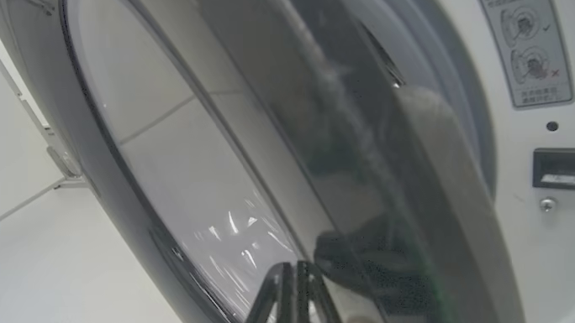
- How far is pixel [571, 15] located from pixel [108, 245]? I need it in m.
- approx 1.496 m
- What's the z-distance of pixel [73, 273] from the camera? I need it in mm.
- I'd estimate 1304 mm.
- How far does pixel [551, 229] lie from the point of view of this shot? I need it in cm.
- About 21.0 cm from the camera.
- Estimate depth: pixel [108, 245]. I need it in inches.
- Pixel [108, 245] sits about 55.9 in away.
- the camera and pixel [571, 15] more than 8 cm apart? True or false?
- true
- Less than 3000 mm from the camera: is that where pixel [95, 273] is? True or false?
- true
